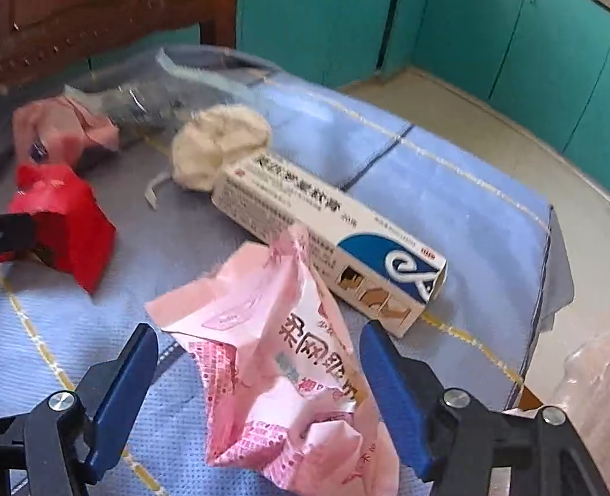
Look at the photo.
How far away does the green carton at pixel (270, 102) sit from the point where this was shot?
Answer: I can't tell, because I don't see any green carton.
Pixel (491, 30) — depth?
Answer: around 46.4 inches
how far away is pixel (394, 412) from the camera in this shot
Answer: around 3.3 inches
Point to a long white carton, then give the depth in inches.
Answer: (326, 219), 7.5 inches
